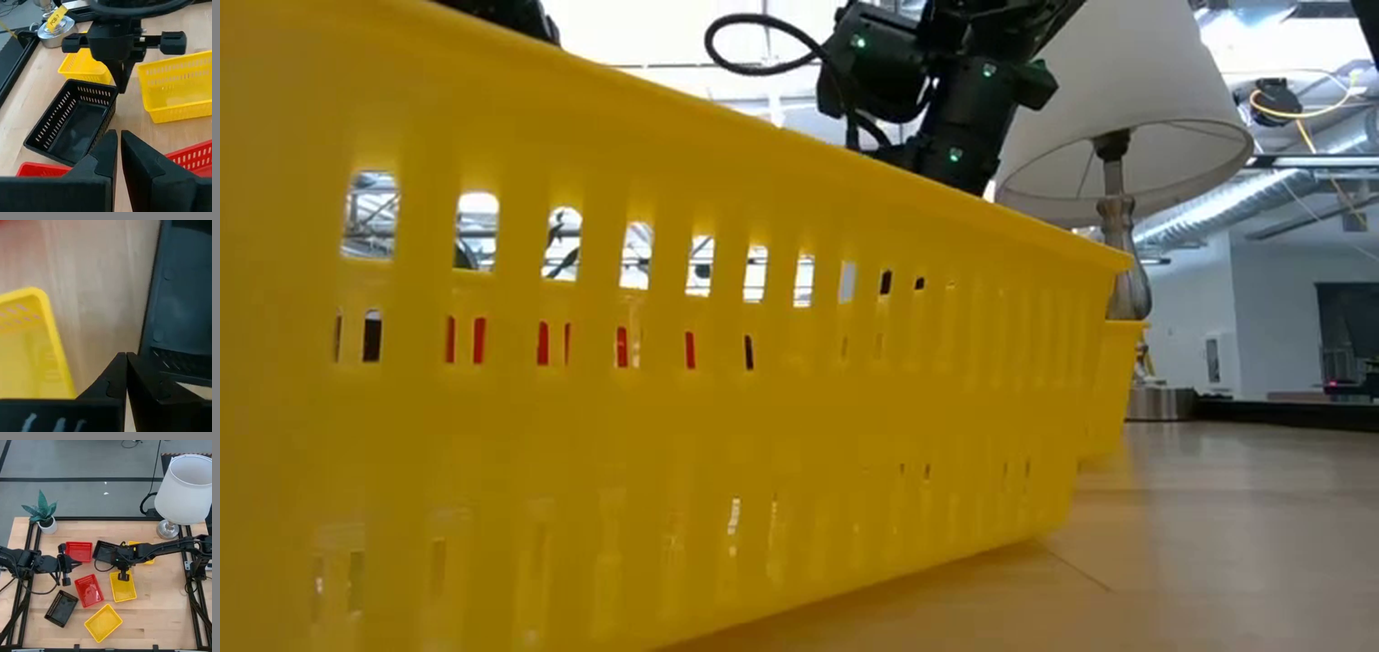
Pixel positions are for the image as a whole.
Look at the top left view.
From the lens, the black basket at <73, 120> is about 0.391 m away.
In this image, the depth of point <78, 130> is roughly 0.373 m.
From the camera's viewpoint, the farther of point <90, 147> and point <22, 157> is point <22, 157>.
